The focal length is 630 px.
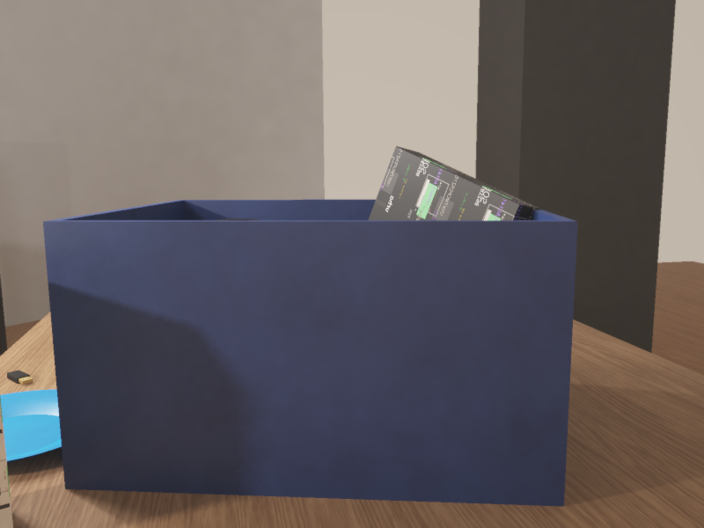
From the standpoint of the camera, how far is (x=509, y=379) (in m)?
0.475

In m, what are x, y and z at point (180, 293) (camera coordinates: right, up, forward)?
(-0.131, -0.023, 0.485)

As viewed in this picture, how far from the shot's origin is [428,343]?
0.475m

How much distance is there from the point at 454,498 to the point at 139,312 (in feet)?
0.933

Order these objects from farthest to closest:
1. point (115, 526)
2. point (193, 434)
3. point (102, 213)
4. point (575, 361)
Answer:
point (575, 361) → point (102, 213) → point (193, 434) → point (115, 526)

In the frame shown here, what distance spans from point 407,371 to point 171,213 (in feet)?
1.244

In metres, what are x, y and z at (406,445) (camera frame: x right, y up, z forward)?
(0.042, -0.141, 0.489)

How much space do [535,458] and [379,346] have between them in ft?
0.482

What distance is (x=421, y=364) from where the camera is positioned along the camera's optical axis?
478mm

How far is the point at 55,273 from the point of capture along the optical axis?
490 millimetres

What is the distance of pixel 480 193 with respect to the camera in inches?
22.72

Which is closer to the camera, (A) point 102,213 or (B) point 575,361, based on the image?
(A) point 102,213

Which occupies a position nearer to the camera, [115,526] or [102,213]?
[115,526]

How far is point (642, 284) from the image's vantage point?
6.430 feet

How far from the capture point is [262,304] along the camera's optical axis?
481 mm

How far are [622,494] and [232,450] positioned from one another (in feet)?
1.026

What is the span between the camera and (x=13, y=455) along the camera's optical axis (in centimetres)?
57.1

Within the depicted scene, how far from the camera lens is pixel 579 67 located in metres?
1.808

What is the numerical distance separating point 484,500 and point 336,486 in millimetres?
116

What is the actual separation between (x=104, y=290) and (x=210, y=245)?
0.093m

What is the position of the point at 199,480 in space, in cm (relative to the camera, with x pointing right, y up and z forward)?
(-12.3, -17.4, 50.8)

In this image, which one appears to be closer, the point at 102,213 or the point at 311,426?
the point at 311,426

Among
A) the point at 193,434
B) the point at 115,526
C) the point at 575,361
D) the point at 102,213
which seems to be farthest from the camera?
the point at 575,361
